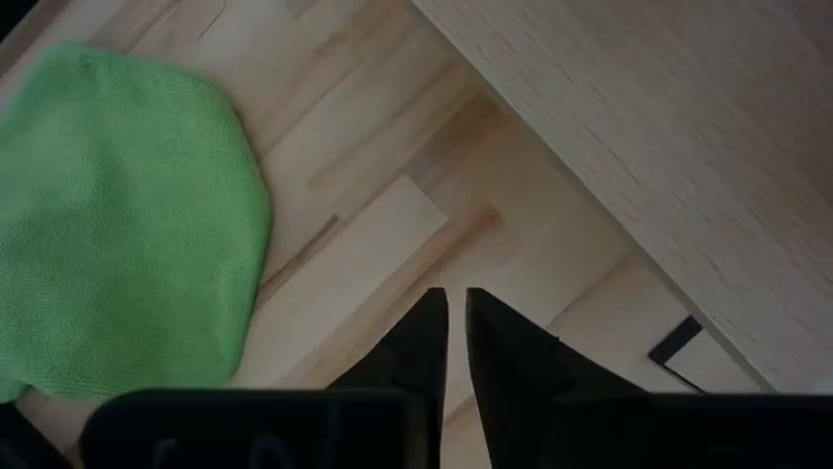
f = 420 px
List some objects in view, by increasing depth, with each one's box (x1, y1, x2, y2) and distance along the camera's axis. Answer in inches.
- wooden board: [413, 0, 833, 391], 4.8 in
- green cloth: [0, 44, 269, 401], 10.6 in

